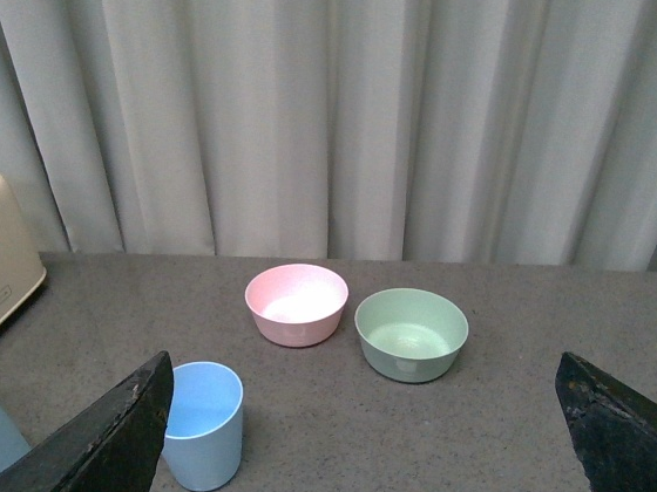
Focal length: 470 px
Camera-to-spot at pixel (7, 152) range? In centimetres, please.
The camera is 62.9 cm from the spot at pixel (7, 152).
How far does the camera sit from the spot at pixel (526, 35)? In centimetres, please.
Looks like 58.4 cm.
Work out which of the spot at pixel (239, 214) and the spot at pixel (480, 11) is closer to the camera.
The spot at pixel (480, 11), it seems.
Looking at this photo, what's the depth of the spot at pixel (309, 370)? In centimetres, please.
About 49.8 cm.
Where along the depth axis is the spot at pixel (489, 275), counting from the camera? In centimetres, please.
Roughly 67.5 cm from the viewpoint.
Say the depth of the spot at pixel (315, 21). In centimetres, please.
Depth: 55.2 cm.
